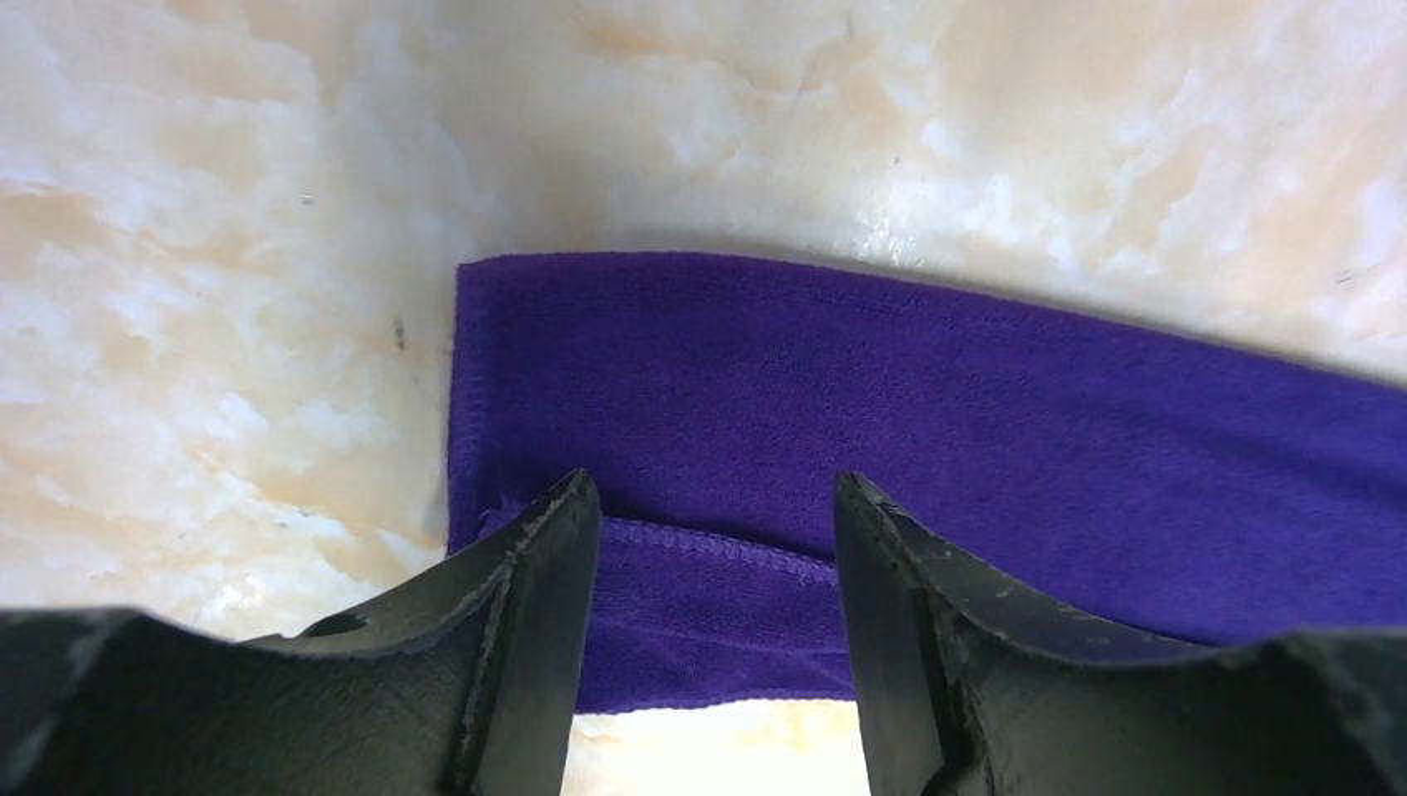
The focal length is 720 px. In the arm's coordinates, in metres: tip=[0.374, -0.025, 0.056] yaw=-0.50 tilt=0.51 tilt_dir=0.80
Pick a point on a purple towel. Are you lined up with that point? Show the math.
Purple towel: pixel (1165, 471)
Where the gripper would land: (692, 413)
Error right in the picture ≈ 0.147 m
Error up in the picture ≈ -0.030 m
Picture right, in the arm's axes = (cos(yaw), sin(yaw)) = (cos(-0.50), sin(-0.50)) = (0.878, -0.479)
Picture up, in the arm's axes = (-sin(yaw), cos(yaw)) = (0.479, 0.878)
Move = error right × picture right + error up × picture up = 0.147 × (0.878, -0.479) + (-0.030) × (0.479, 0.878) = (0.115, -0.097) m
Target = tip + move = (0.374, -0.025) + (0.115, -0.097) = (0.489, -0.122) m
Length of the move = √(0.115² + (-0.097)²) = 0.150 m
Lined up (within 0.02 m)? 0.150 ≥ 0.02, so no
